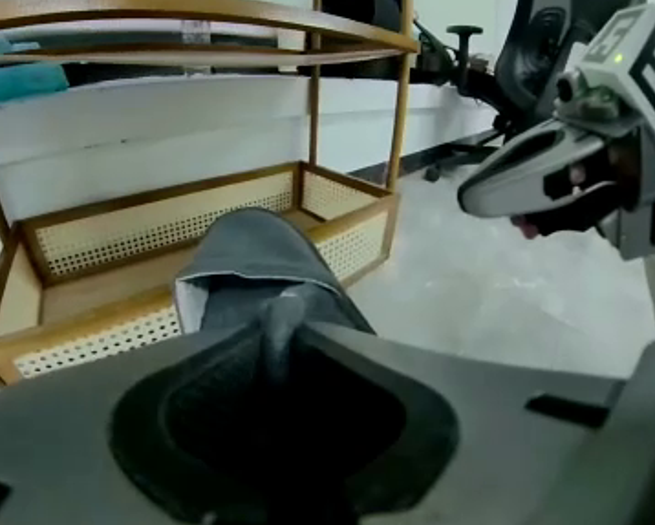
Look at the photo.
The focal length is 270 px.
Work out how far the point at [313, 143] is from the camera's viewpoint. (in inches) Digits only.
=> 24.9
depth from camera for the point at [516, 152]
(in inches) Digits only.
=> 7.2
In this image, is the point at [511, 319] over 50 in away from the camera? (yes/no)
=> No
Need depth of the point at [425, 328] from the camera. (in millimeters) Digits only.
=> 525
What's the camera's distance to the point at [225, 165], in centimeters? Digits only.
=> 53.5
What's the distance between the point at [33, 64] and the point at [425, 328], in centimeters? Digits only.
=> 80.8
